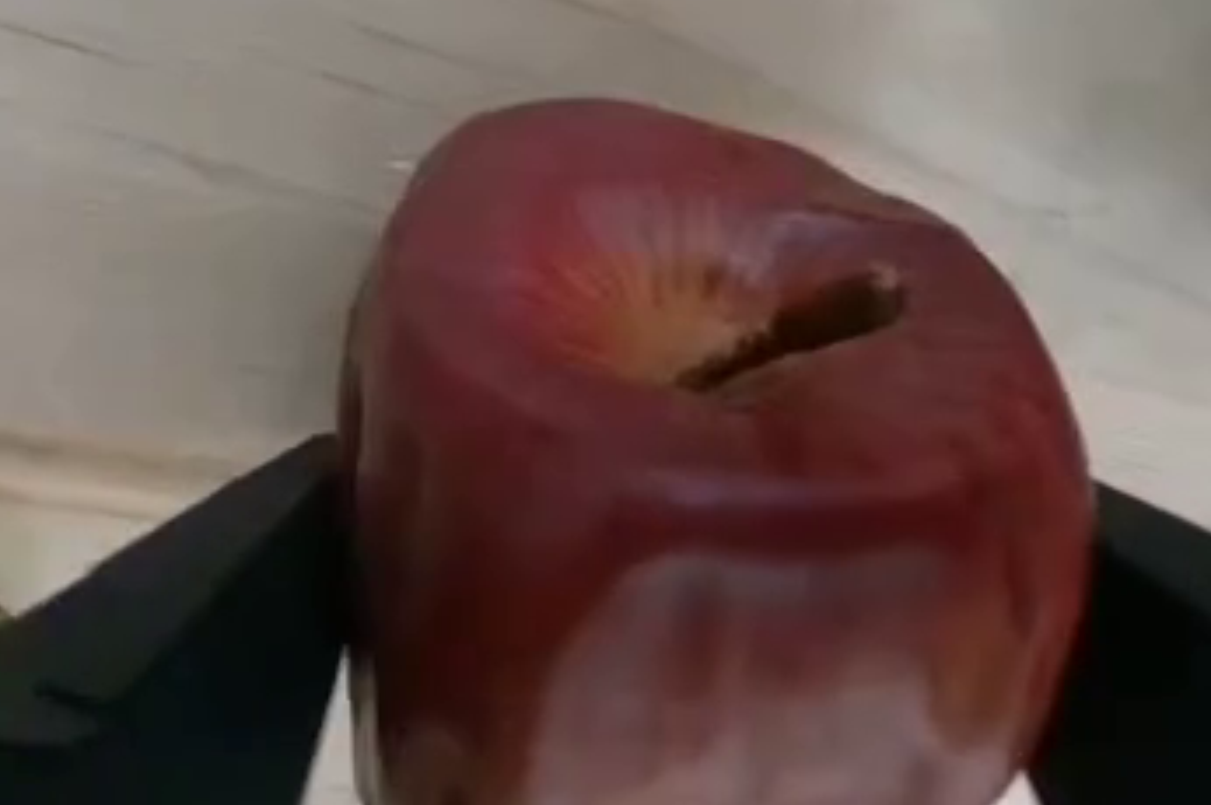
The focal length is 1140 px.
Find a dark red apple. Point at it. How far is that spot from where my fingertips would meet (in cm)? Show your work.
Where the fingertips would meet: pixel (661, 475), depth ≈ 11.0 cm
Dark red apple: pixel (705, 509), depth ≈ 6.7 cm
Forward = object depth - fingertip depth = 6.7 - 11.0 = -4.3 cm
Right of the fingertips ≈ -0.1 cm
Down from the fingertips ≈ -0.5 cm
Distance = √(forward² + right² + down²) = √((-4.3)² + (-0.1)² + (-0.5)²) = 4.3 cm
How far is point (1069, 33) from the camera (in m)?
0.118
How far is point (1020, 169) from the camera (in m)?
0.124
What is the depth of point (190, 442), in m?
0.121
